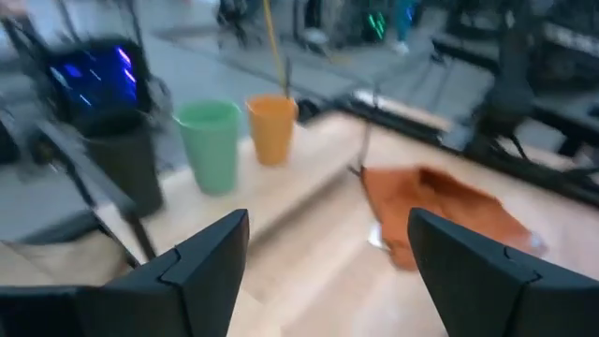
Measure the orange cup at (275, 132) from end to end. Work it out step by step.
Real span: about 11.6 cm
Endpoints: (269, 95), (281, 164)
Span in pixels = sqrt((281 - 269)^2 + (164 - 95)^2) = 70 px
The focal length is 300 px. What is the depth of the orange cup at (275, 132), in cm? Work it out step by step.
Depth = focal length * real span / span in pixels = 300 * 11.6 / 70 = 49.7 cm
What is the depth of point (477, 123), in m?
0.642
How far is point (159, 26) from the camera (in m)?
4.638
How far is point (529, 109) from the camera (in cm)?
57.1
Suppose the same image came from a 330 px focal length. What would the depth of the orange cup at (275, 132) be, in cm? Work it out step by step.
Depth = focal length * real span / span in pixels = 330 * 11.6 / 70 = 54.7 cm
